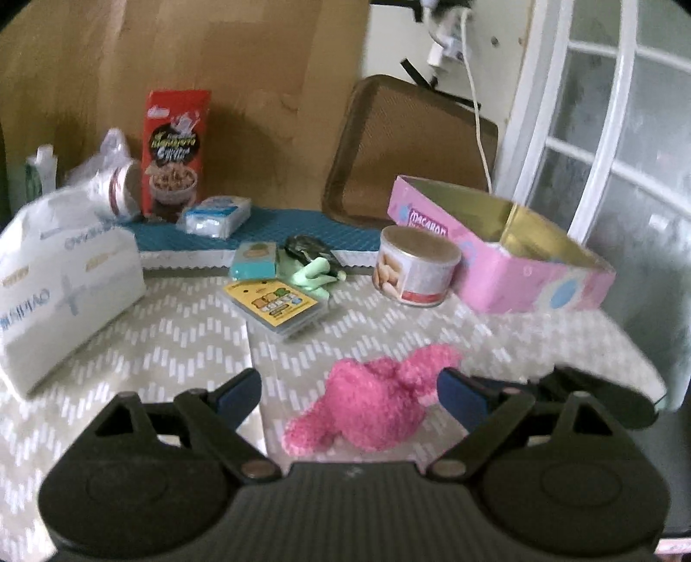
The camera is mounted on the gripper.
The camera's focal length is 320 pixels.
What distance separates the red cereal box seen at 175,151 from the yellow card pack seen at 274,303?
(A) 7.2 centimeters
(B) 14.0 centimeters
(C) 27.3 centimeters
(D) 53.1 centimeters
C
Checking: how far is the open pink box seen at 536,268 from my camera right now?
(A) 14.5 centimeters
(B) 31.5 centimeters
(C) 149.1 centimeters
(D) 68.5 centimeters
B
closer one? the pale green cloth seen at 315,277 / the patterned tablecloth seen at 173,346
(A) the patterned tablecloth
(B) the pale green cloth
A
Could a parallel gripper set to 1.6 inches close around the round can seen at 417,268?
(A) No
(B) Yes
A
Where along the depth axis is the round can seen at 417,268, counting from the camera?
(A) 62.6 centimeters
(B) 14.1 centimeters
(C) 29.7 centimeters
C
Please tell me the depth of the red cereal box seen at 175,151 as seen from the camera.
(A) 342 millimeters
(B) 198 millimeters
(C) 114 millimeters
A
